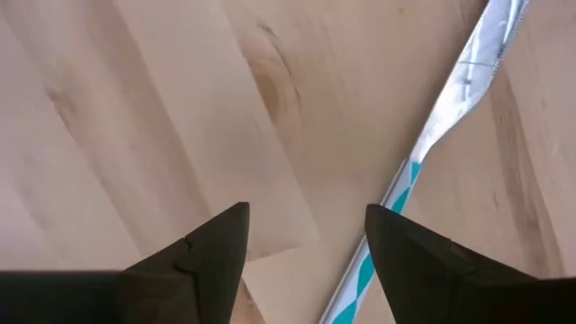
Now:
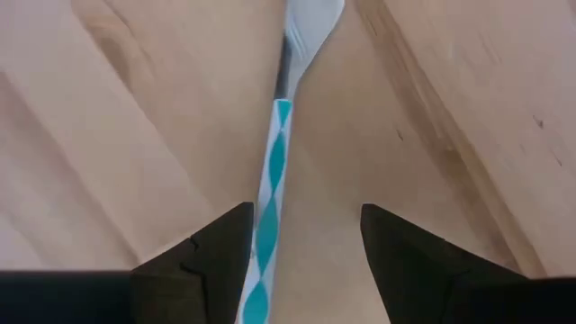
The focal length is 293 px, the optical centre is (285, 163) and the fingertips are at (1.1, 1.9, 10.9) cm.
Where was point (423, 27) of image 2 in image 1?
[539, 124]
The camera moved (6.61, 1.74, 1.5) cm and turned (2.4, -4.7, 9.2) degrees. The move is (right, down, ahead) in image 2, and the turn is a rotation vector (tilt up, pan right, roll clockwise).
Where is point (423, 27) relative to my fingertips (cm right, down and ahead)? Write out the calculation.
In image 1: (539, 124)
Lens distortion: small
With the camera's turn undone = (539, 124) rotated by (-2.4, 4.7, -9.2) degrees = (572, 89)
Parallax in x = 572 - 423 = 149 px
Pixels from centre = 572 - 285 = 287 px
Depth = (focal length * move right - pixels from centre * move ahead) / parallax = (293 * 6.61 - 287 * 1.5) / 149 = (1936.73 - 430.5) / 149 = 1506.23 / 149 = 10.1 cm
Right of the camera = (x - centre x) * depth / focal length = (423 - 285) * 10.1 / 293 = 4.8 cm
Down from the camera = (y - centre y) * depth / focal length = (27 - 163) * 10.1 / 293 = -4.7 cm
From the fingertips = (right, down, depth) - fingertips = (4.8, -4.7, 10.1) - (1.1, 1.9, 10.9) = (3.7, -6.6, -0.8) cm
Between the fingers? no
